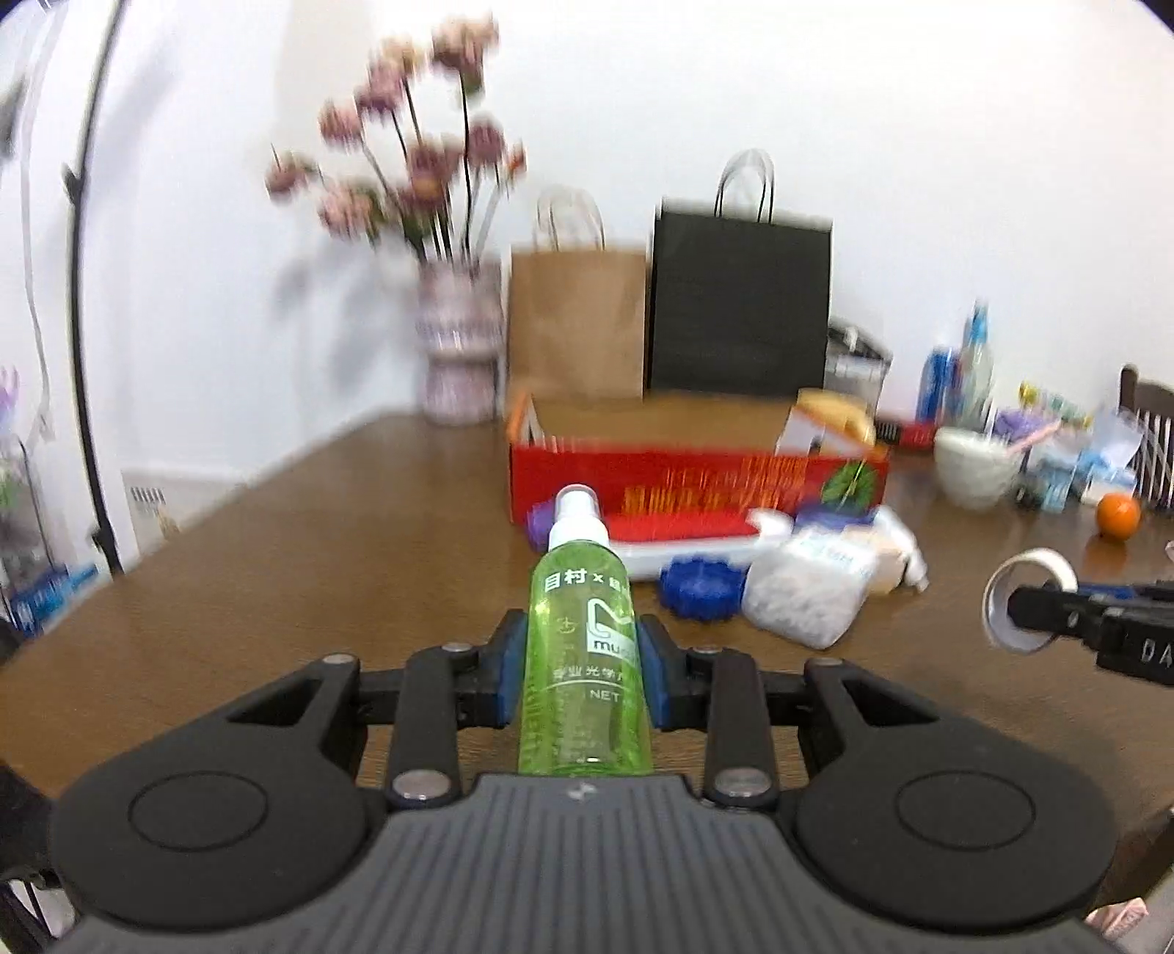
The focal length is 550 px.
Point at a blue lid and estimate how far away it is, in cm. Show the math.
Position in the image: (698, 580)
Endpoints: (657, 582), (742, 595)
Apparent span = sqrt((742 - 657)^2 + (595 - 582)^2) = 86 px
Real span ≈ 5.2 cm
Depth = focal length * real span / apparent span = 550 * 5.2 / 86 = 33.3 cm
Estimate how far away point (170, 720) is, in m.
0.196
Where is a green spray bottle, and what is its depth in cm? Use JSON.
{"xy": [584, 646], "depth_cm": 13.6}
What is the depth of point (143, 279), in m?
0.829
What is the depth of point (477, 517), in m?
0.456
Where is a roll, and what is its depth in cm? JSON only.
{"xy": [997, 588], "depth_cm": 19.0}
